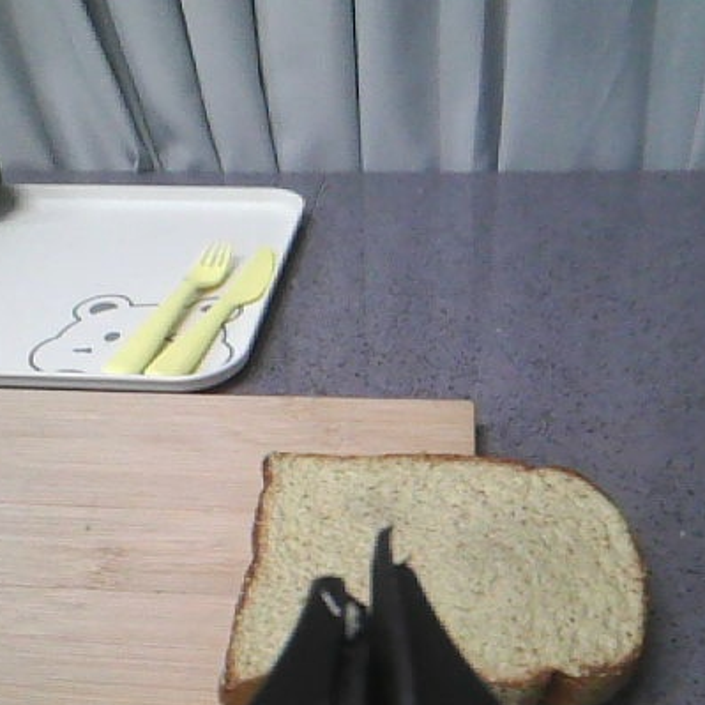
* **fingertip-to-bread at column 525, row 559 distance:** 20.9cm.
